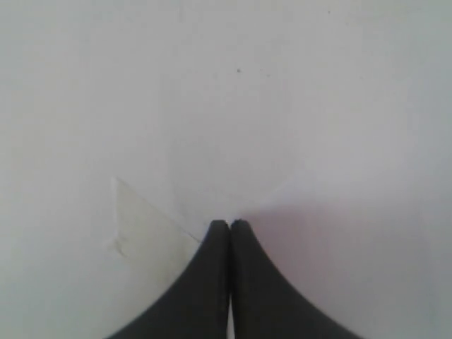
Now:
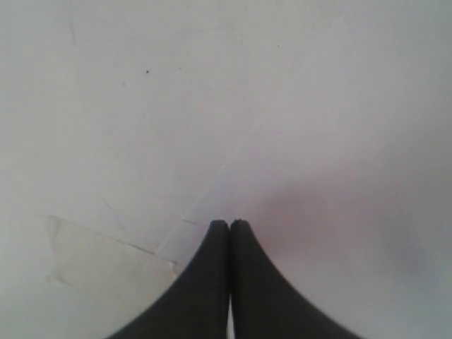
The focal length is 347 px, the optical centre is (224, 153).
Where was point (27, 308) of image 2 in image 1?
[76, 264]
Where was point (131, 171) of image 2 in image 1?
[202, 159]
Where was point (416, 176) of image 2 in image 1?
out of view
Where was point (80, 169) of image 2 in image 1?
[157, 144]
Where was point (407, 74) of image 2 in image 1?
out of view
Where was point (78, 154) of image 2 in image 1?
[158, 129]
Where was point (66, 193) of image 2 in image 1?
[138, 163]
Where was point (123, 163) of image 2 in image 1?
[196, 150]
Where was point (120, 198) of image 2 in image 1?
[186, 182]
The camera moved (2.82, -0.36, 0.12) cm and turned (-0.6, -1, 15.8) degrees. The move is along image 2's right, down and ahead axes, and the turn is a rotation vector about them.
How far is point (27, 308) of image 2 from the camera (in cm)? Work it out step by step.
Match in image 1: (76, 264)
Lens distortion: small
Corrected for the turn = (76, 264) rotated by (0.6, 1, -15.8) degrees = (118, 294)
Shift in x = 118 - 27 = 91 px
Pixels from centre = 118 - 224 = -106 px
Depth = (focal length * move right - pixels from centre * move ahead) / shift = (347 * 2.82 - (-106) * 0.12) / 91 = (978.54 - (-12.72)) / 91 = 991.26 / 91 = 10.9 cm
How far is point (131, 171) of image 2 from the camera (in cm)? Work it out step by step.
Match in image 1: (202, 159)
Lens distortion: small
Corrected for the turn = (202, 159) rotated by (0.6, 1, -15.8) degrees = (210, 160)
Shift in x = 210 - 131 = 79 px
Pixels from centre = 210 - 224 = -14 px
Depth = (focal length * move right - pixels from centre * move ahead) / shift = (347 * 2.82 - (-14) * 0.12) / 79 = (978.54 - (-1.68)) / 79 = 980.22 / 79 = 12.4 cm
